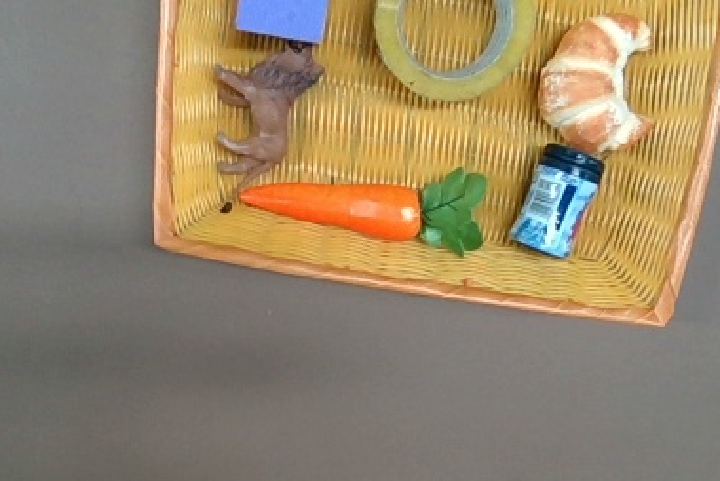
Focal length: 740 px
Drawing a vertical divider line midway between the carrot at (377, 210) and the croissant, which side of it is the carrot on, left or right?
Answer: left
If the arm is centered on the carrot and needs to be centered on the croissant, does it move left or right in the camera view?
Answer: right
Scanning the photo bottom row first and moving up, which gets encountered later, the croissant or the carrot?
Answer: the croissant
